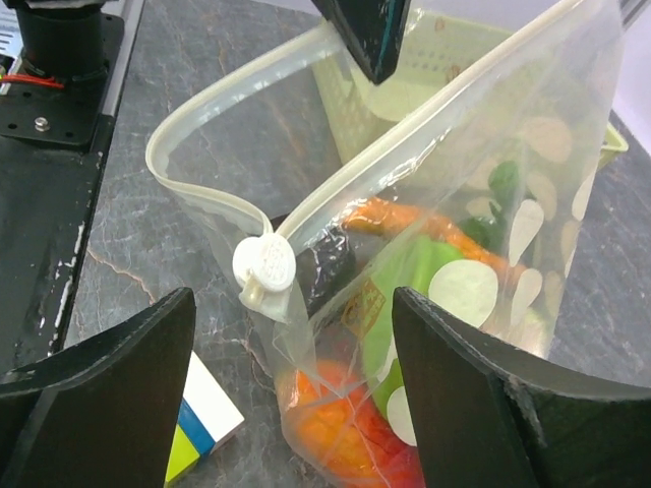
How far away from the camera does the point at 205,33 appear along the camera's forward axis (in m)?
0.49

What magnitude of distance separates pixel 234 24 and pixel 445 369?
0.53m

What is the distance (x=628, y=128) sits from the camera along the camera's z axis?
0.69 meters

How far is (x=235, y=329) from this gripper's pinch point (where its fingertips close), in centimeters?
15.7

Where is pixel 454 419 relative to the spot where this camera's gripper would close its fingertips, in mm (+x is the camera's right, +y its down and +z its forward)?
(38, 19, -56)

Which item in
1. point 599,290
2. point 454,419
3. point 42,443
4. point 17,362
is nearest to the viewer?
point 42,443

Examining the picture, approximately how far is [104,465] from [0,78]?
39.9 centimetres

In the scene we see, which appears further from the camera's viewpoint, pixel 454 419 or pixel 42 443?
pixel 454 419

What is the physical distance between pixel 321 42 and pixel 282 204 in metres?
0.18

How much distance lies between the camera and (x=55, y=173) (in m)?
0.32

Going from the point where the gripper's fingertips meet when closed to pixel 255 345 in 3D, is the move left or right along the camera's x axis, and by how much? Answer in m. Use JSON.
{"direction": "left", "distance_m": 0.036}

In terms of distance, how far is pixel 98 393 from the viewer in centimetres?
7.4

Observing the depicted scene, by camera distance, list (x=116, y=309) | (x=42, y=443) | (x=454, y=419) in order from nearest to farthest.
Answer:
(x=42, y=443) < (x=454, y=419) < (x=116, y=309)

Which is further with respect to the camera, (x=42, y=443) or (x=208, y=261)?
(x=208, y=261)

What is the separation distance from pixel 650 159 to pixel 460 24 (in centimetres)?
36.0

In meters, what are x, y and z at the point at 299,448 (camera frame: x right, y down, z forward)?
(-0.015, 0.118, 0.250)

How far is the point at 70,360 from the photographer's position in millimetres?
82

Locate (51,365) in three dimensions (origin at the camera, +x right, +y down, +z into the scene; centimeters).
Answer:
(-5.2, 2.3, 8.0)

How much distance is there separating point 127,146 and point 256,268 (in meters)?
0.29

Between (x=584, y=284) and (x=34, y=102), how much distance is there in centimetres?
51.8

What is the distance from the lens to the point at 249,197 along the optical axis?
0.37 m

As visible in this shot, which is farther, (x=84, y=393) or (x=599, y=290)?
(x=599, y=290)

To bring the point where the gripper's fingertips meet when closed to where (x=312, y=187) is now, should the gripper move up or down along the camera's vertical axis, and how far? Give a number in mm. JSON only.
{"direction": "up", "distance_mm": 68}

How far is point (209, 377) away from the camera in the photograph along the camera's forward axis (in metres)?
0.24

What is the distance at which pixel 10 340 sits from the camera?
0.24 m

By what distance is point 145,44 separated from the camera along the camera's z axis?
0.45m

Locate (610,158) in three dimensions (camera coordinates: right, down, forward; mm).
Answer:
(283, -85, 453)
